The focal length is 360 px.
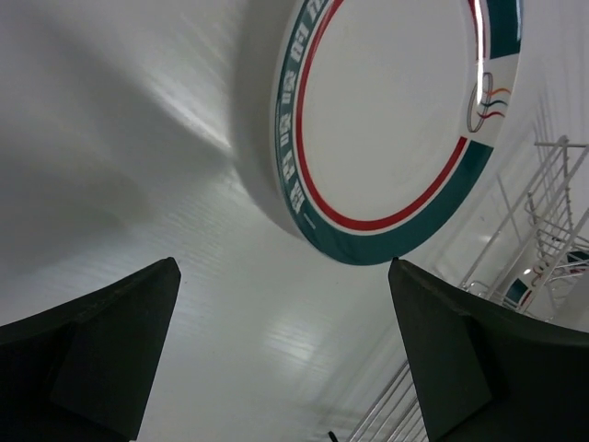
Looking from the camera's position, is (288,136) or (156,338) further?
(288,136)

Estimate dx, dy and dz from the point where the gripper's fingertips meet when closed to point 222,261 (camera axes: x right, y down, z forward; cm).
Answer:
(-3.3, 0.2, 4.1)

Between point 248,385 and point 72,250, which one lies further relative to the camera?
point 248,385

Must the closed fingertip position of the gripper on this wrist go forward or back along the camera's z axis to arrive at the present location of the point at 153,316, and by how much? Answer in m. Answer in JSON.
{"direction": "back", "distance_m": 0.028}

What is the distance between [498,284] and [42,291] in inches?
18.26

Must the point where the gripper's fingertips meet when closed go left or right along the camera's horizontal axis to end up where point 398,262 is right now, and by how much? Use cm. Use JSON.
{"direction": "right", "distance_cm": 4.5}

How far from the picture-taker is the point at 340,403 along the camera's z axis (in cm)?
33.4

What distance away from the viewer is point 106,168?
0.140 metres

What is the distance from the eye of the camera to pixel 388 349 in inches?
13.72

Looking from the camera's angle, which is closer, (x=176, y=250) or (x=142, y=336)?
(x=142, y=336)

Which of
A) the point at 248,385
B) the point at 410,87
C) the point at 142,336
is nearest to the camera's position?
the point at 142,336

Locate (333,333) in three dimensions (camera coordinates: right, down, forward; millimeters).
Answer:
(28, 88, 281)

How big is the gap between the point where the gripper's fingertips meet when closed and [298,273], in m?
0.082

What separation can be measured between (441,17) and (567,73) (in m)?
0.220

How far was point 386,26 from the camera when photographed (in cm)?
18.7

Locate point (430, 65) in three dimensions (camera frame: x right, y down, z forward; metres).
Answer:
(0.081, -0.095, 0.219)

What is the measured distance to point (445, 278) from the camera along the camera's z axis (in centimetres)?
36.0

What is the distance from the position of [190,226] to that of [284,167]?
5.3 centimetres

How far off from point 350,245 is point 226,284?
7.9 centimetres

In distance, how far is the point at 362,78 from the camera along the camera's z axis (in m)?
0.191

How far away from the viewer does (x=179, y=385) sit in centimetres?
20.7

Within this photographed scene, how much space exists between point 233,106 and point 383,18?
0.093m

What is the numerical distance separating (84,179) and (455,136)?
0.770ft

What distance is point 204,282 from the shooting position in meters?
0.190

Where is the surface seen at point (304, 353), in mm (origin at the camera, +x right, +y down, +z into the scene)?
(5, 98, 267)

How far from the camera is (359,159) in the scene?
0.703 ft

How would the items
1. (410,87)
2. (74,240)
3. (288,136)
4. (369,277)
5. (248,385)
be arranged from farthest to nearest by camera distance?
(369,277)
(248,385)
(410,87)
(288,136)
(74,240)
